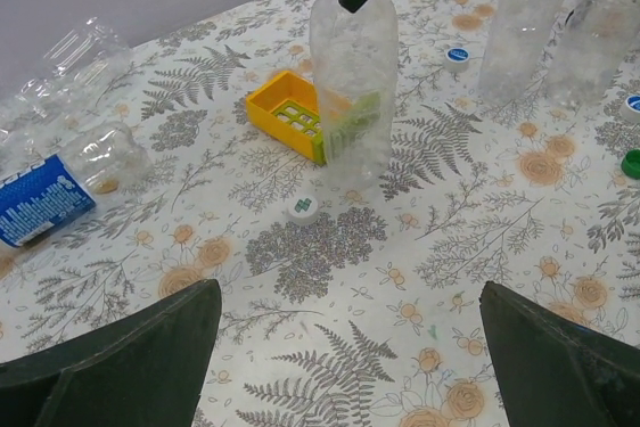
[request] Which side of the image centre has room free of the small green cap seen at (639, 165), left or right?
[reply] left
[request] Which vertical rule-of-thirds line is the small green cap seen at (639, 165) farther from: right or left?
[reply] left
